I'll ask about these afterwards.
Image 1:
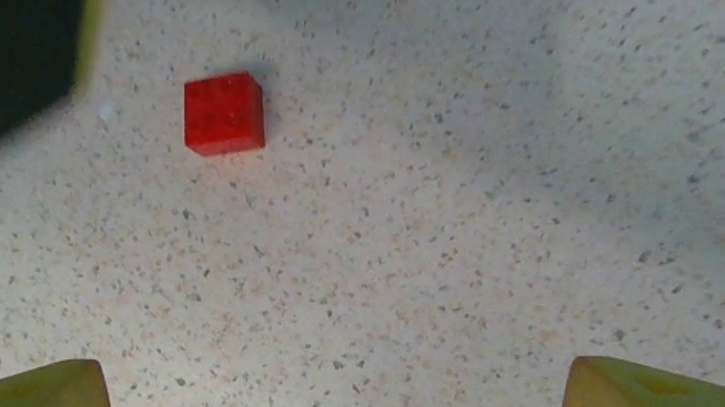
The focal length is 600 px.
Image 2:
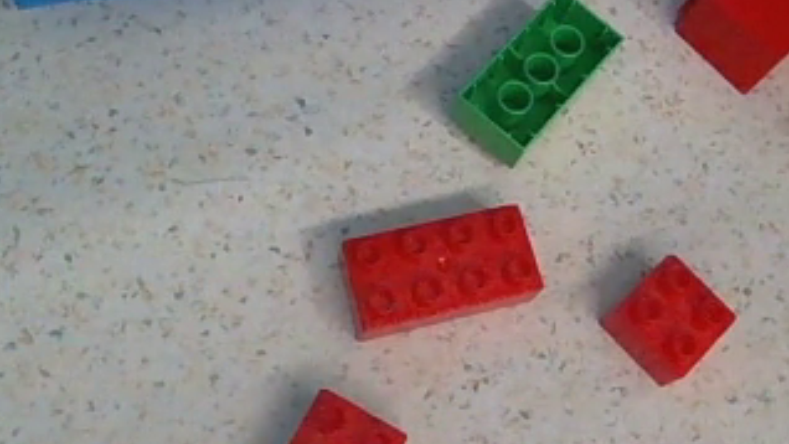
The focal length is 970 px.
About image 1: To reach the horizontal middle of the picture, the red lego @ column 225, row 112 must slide right.
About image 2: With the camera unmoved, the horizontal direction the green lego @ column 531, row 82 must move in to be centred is left.
